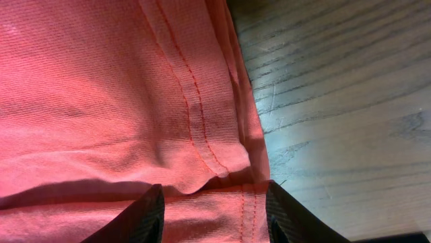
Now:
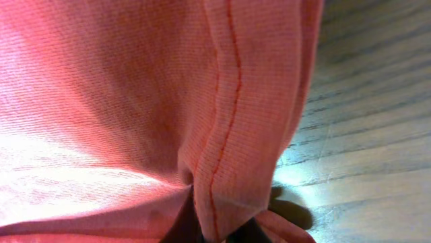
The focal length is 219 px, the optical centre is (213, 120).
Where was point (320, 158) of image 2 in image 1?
[272, 111]
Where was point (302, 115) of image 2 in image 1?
[252, 79]
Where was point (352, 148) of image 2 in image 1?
[294, 101]
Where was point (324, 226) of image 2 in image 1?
[283, 165]
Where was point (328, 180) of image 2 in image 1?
[280, 128]
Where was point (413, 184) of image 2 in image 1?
[342, 125]
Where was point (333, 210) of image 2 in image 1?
[287, 151]
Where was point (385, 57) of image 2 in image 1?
[306, 31]
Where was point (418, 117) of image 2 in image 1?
[336, 74]
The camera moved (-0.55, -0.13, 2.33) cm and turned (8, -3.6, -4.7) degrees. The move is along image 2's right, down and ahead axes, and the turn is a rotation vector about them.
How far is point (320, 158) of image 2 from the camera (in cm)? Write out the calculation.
In image 1: (272, 111)
Lens distortion: small
Corrected for the turn = (272, 111) rotated by (-8, 3.6, 4.7) degrees = (287, 147)
Disparity in x = 287 - 320 = -33 px
Pixels from centre = 287 - 213 = 74 px
Depth = (focal length · move right - pixels from centre · move ahead) / disparity = (219 · (-0.55) - 74 · 2.33) / (-33) = (-120.45 - 172.42) / (-33) = -292.87 / (-33) = 8.9 cm
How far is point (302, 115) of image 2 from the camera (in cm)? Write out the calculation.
In image 1: (252, 79)
Lens distortion: small
Corrected for the turn = (252, 79) rotated by (-8, 3.6, 4.7) degrees = (268, 114)
Disparity in x = 268 - 302 = -34 px
Pixels from centre = 268 - 213 = 55 px
Depth = (focal length · move right - pixels from centre · move ahead) / disparity = (219 · (-0.55) - 55 · 2.33) / (-34) = (-120.45 - 128.15) / (-34) = -248.6 / (-34) = 7.3 cm
